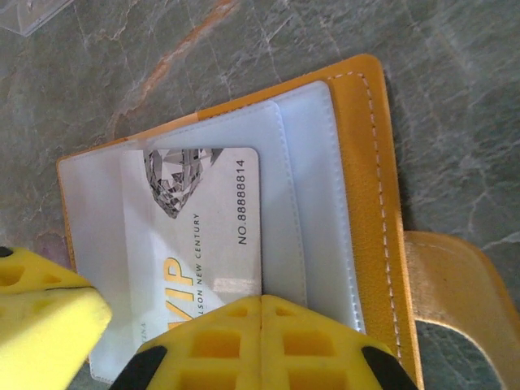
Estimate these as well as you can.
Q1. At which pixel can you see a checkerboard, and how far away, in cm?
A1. checkerboard not visible

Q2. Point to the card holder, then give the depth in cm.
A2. 367,162, 8 centimetres

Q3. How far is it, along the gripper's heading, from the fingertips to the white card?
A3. 2 centimetres

